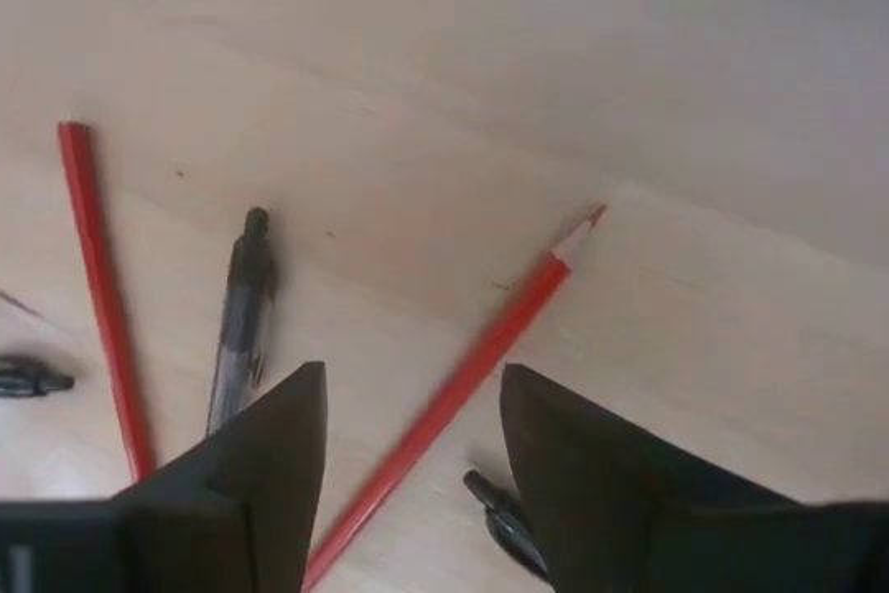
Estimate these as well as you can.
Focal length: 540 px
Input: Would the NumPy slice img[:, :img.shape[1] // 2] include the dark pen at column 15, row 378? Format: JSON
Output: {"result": "yes"}
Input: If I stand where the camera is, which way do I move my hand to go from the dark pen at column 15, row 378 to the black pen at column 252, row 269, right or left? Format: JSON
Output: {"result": "right"}
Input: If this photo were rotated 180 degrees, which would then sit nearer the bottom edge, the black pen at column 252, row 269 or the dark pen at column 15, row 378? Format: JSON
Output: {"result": "the black pen"}
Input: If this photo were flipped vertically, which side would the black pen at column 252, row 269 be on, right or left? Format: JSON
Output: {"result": "left"}
